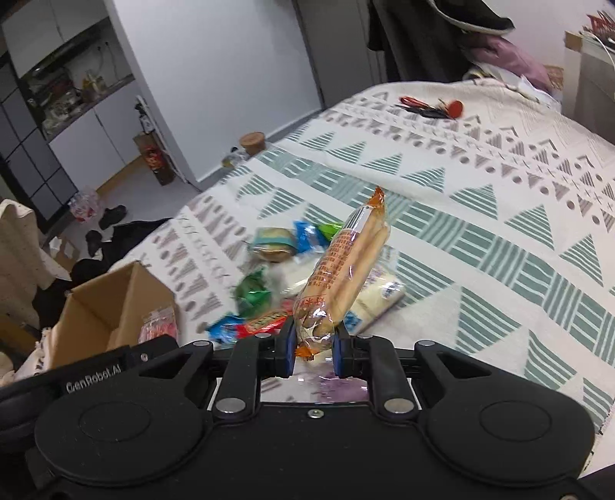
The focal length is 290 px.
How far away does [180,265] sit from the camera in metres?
0.413

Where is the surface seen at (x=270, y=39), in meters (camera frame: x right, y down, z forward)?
(-0.250, -1.147, 1.226)

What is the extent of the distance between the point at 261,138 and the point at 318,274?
138.7 centimetres

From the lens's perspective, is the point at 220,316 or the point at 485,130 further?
the point at 485,130

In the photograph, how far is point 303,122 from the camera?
1.639 m

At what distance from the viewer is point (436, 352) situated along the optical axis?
0.082m

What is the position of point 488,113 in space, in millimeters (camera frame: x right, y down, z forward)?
(362, -291, 473)

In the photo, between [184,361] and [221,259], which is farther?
[221,259]

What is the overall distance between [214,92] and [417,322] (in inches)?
55.88

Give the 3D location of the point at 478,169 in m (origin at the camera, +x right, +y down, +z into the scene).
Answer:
(0.245, -0.125, 0.372)

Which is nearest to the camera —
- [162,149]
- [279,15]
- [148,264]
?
[148,264]

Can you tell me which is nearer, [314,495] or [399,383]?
[314,495]

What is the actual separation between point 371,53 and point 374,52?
0.018 m

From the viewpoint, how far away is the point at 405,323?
25.2cm

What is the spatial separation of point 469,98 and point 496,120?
0.100 m

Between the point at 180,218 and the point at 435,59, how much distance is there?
2.284 ft

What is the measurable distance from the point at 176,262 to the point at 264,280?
0.613ft

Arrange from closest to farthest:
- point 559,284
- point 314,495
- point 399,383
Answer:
point 314,495
point 399,383
point 559,284

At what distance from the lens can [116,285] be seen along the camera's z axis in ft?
0.987

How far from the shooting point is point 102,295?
1.007ft

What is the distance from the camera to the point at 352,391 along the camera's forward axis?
0.206 m

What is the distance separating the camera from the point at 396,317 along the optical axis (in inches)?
10.23

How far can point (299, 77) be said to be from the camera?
146.7 cm
